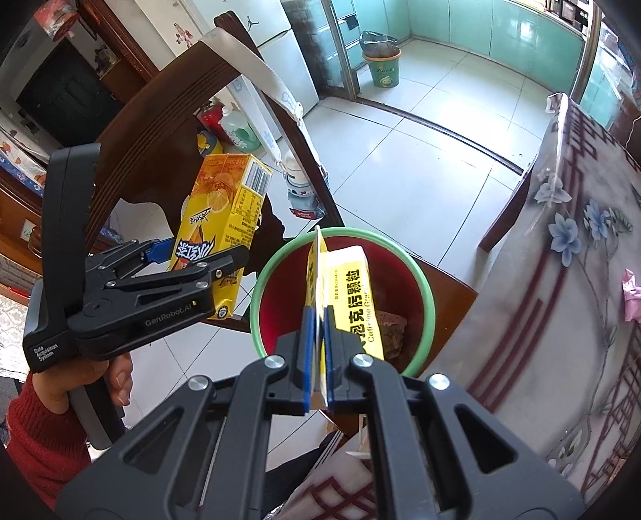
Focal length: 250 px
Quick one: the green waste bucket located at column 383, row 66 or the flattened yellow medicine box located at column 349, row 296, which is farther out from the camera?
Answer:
That's the green waste bucket.
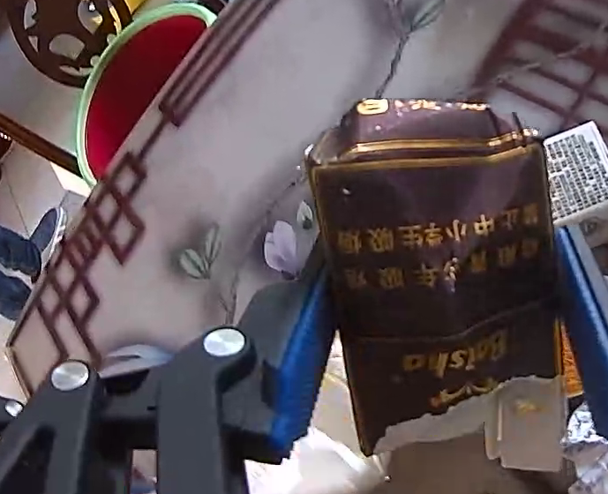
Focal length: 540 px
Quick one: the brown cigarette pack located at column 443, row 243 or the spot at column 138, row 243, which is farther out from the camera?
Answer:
That's the spot at column 138, row 243.
